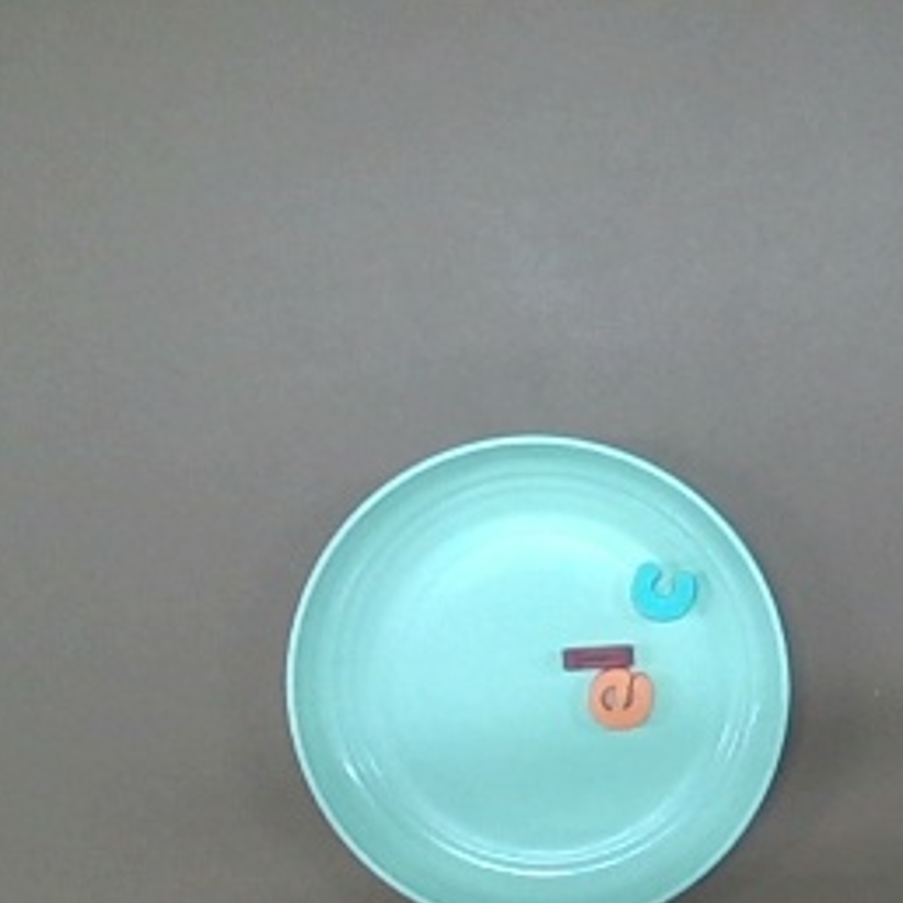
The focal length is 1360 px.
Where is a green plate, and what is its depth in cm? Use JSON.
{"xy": [460, 761], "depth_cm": 55.4}
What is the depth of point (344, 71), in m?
0.537
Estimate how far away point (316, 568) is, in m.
0.529
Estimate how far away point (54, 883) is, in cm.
57.2
